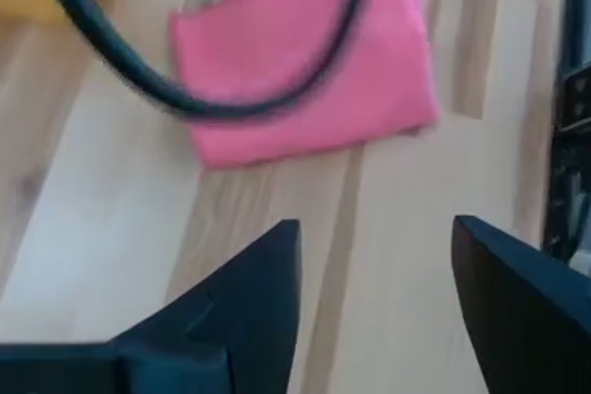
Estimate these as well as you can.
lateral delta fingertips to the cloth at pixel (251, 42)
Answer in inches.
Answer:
2.4 inches to the left
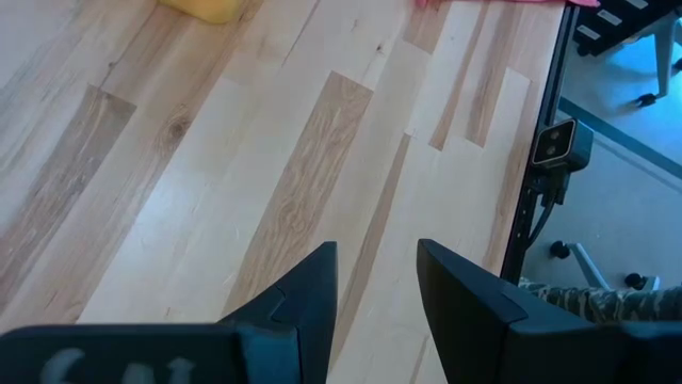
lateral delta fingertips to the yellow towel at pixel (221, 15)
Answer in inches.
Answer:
4.7 inches to the left
